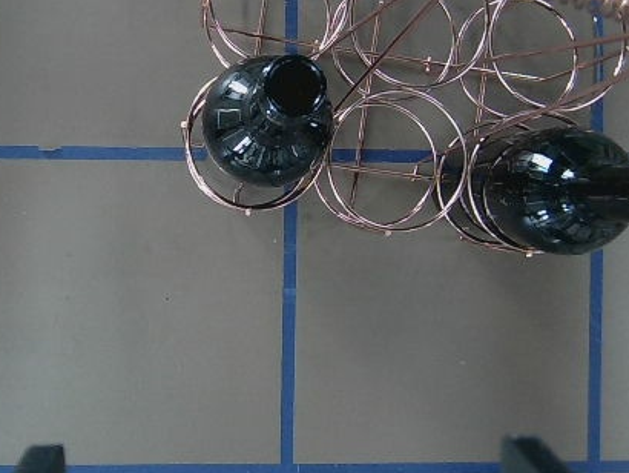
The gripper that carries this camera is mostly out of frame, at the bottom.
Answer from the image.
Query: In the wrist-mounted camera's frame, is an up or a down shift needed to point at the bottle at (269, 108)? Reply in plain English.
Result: To be aimed dead at the bottle at (269, 108), I should move in my camera view up.
